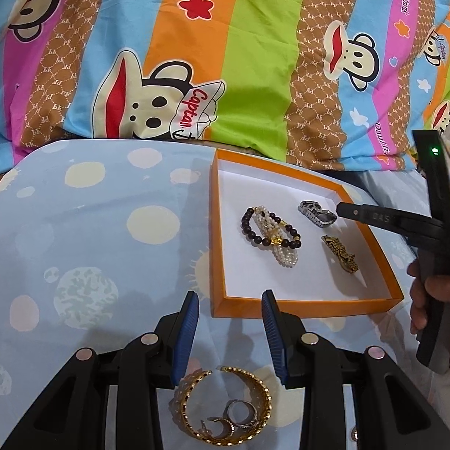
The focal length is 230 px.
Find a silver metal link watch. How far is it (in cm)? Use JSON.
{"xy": [317, 214], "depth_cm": 27.4}
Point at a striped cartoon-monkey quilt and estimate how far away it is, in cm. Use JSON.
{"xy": [163, 72], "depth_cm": 27.5}
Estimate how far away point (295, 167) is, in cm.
38.5
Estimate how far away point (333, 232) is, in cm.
27.7
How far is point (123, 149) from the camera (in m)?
0.267
